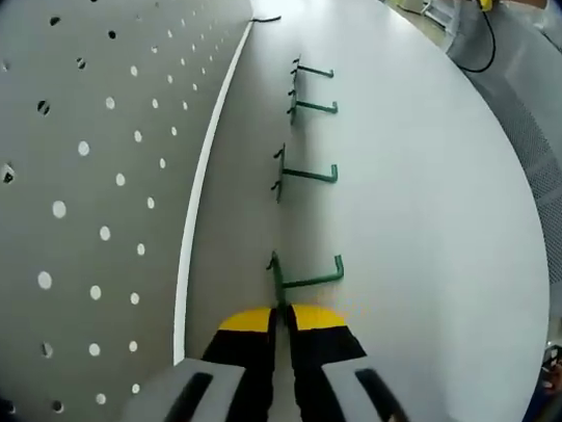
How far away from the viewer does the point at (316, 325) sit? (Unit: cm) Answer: 8.5cm
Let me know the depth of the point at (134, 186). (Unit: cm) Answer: 9.1cm
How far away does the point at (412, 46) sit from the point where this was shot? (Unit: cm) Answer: 23.6cm
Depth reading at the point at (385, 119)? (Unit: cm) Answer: 17.2cm
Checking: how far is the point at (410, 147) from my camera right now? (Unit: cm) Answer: 15.8cm
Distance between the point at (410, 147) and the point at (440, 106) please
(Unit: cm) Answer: 9.3cm
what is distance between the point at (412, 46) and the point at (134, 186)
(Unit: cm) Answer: 41.5cm
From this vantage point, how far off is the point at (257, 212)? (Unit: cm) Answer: 15.1cm
